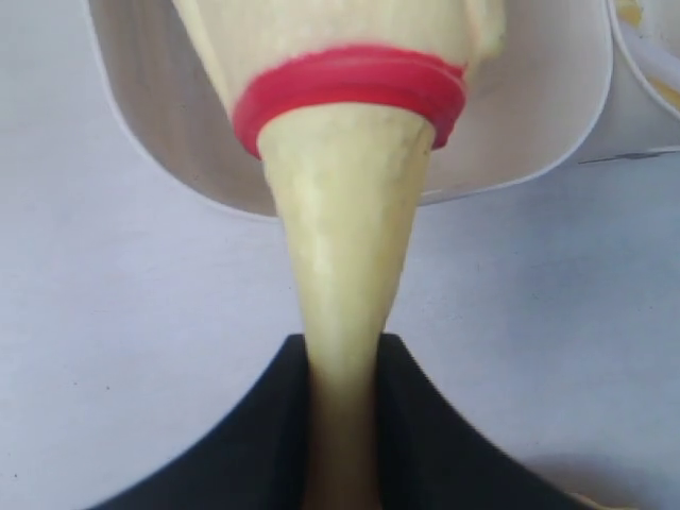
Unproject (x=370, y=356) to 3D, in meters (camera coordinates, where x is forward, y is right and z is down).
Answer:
(0.102, 0.006, 0.024)

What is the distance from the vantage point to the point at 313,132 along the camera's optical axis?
0.095 metres

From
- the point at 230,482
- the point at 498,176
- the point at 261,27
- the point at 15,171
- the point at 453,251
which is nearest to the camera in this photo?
the point at 230,482

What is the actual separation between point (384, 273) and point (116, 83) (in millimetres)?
100

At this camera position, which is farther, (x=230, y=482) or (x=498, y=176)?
(x=498, y=176)

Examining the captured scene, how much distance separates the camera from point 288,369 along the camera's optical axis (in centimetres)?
9.6

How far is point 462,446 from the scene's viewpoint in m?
0.074

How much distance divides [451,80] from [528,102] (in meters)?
0.148

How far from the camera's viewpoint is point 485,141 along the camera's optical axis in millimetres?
253

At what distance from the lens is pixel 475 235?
1.084ft

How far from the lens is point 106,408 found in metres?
0.278

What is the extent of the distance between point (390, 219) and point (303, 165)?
0.064 feet

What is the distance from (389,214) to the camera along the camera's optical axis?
0.099 metres

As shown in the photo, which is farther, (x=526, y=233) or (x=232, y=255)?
(x=526, y=233)

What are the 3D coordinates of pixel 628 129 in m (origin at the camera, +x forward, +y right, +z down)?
(0.233, 0.127, -0.045)

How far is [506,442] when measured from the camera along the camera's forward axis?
328 millimetres

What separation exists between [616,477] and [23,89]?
423 mm

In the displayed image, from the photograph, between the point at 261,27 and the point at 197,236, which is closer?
the point at 261,27

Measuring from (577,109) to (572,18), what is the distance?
0.037 meters

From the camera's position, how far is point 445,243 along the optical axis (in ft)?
1.069

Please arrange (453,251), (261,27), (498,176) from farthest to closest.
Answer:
(453,251) → (498,176) → (261,27)

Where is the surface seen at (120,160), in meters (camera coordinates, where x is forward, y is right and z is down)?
(0.286, -0.118, -0.038)

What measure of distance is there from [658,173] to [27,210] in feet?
1.285
